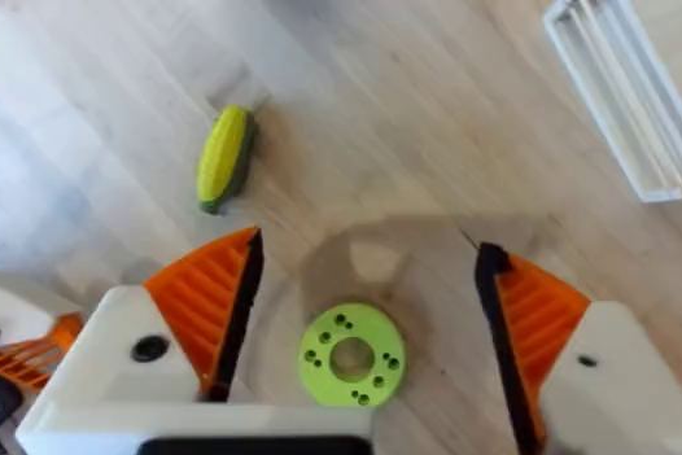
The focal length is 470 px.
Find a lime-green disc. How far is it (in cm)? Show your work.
Pixel: (353, 319)
Edges: (298, 354), (403, 354)
Size in the image = 403 - 298 = 105 px
Actual size ≈ 8.6 cm
Distance = focal length × actual size / size in the image = 470 × 8.6 / 105 = 38.5 cm
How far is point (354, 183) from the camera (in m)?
0.411
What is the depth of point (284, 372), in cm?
41.0
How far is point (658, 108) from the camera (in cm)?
36.9
